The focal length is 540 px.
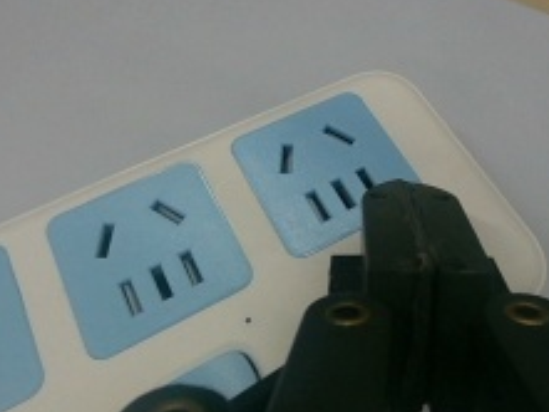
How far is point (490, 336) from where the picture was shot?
6.5cm

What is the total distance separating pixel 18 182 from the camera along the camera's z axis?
0.164 meters

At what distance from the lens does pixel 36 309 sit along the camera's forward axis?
11.2 cm

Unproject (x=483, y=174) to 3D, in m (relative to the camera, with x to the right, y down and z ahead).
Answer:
(0.048, -0.007, 0.118)

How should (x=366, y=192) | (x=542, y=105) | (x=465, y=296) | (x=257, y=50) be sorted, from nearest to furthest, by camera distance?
1. (x=465, y=296)
2. (x=366, y=192)
3. (x=542, y=105)
4. (x=257, y=50)

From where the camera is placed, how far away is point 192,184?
12.2 cm

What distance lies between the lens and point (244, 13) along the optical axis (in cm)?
19.0

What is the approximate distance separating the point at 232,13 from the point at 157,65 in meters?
0.032

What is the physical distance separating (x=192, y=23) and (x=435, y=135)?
4.08 inches

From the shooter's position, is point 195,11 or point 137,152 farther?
point 195,11

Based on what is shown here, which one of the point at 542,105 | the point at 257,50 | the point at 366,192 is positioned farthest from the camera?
the point at 257,50

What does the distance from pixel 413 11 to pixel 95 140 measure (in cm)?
11.3

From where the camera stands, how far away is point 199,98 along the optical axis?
0.173m

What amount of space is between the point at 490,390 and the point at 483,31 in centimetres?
14.6

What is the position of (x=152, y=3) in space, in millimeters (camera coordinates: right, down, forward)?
(-42, -71, 196)

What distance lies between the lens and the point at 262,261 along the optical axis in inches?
4.41

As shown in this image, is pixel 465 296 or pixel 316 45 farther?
pixel 316 45

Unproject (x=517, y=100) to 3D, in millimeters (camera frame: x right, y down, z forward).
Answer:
(77, -34, 162)

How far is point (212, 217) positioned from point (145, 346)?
0.094 ft

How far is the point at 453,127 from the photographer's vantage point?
0.160m

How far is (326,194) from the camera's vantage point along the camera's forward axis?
11.8 centimetres

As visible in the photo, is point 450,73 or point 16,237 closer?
point 16,237

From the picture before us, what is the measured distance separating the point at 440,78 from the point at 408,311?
4.55 inches
